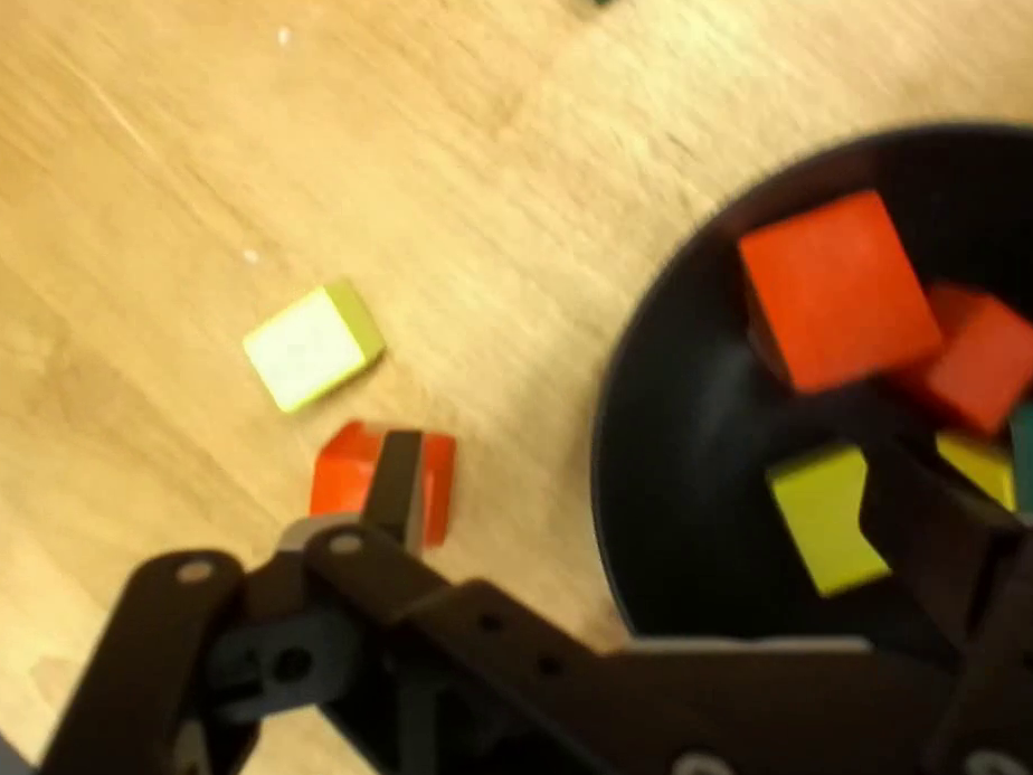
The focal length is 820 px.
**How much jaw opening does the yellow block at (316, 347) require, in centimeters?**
Something like 3.1 cm.

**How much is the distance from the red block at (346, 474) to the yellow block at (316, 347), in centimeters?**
Roughly 4.2 cm.

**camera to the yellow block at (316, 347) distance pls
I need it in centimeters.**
About 26.4 cm from the camera.

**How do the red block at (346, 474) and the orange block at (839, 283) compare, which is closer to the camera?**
The orange block is closer to the camera.

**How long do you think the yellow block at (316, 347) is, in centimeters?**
I'd put the yellow block at (316, 347) at 4.4 cm.

